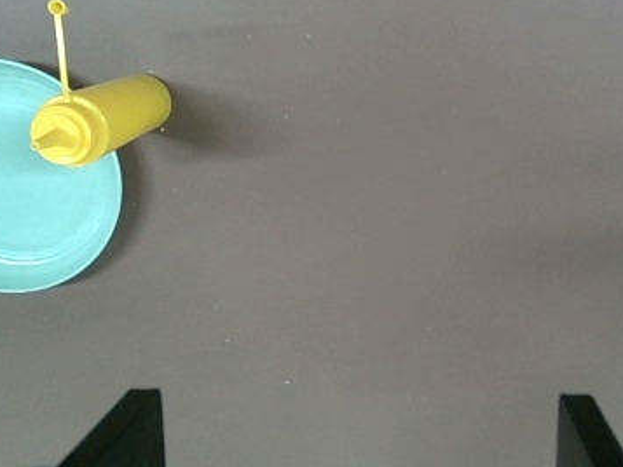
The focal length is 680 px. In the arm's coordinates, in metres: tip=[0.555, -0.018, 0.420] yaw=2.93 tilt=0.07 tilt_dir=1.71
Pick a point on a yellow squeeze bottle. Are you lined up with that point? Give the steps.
Yellow squeeze bottle: at (86, 124)
Going straight down, the gripper lands at: (381, 144)
Gap right in the image ≈ -0.182 m
Gap up in the image ≈ 0.038 m
Image right, in the arm's axes = (cos(yaw), sin(yaw)) = (cos(2.93), sin(2.93)) = (-0.978, 0.210)
Image up, in the arm's axes = (-sin(yaw), cos(yaw)) = (-0.210, -0.978)
Move = gap right * image right + gap up * image up = -0.182 * (-0.978, 0.210) + 0.038 * (-0.210, -0.978) = (0.170, -0.075) m
Goal = tip + move = (0.555, -0.018) + (0.170, -0.075) = (0.725, -0.093) m
Length of the move = sqrt(0.170^2 + (-0.075)^2) = 0.186 m
Lined up (within 0.02 m)? 0.186 >= 0.02, so no
